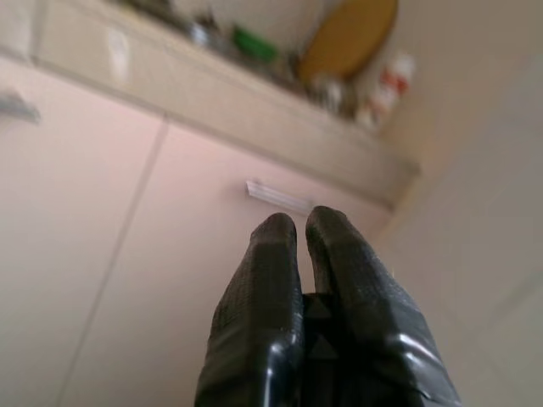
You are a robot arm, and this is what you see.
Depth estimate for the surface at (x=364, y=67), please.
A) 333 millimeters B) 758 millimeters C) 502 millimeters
B
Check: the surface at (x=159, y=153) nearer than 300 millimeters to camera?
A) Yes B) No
B
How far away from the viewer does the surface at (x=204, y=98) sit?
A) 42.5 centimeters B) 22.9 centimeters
A
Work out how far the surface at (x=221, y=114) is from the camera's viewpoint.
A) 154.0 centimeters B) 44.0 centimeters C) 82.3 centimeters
B
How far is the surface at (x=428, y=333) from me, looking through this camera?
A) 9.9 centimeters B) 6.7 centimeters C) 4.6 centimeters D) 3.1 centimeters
B
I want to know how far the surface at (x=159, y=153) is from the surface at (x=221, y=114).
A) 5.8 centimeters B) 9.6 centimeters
B
